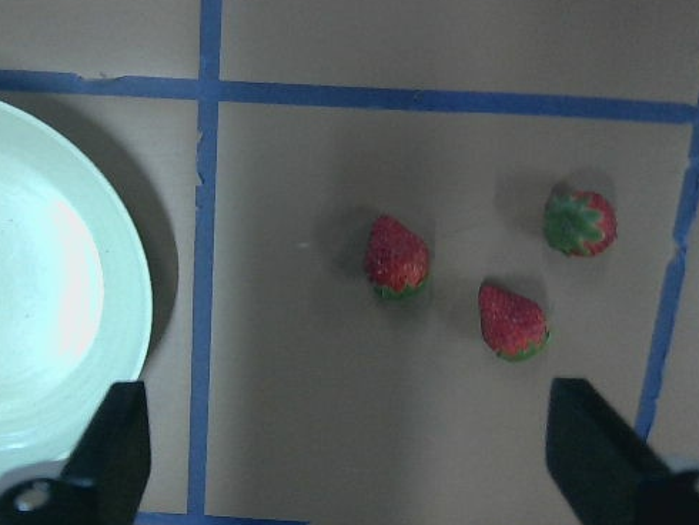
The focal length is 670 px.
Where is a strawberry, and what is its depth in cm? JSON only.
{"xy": [395, 263], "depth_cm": 30.8}
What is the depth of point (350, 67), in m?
0.314
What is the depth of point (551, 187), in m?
0.327
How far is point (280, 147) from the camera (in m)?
0.323
